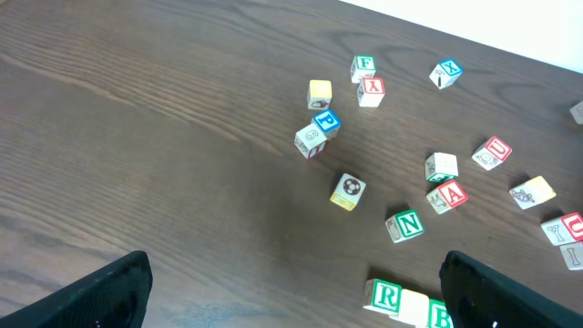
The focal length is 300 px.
Question: An arrow drawn on the photo from the pale block at 349,190 to the plain-sided block at 533,192 points which way horizontally, left or right?
Answer: right

Question: Suppose a coordinate system puts the plain-sided block at 533,192 at a higher x than the pale block at 349,190. Toward which image side, left or right, does x increase?
Answer: right

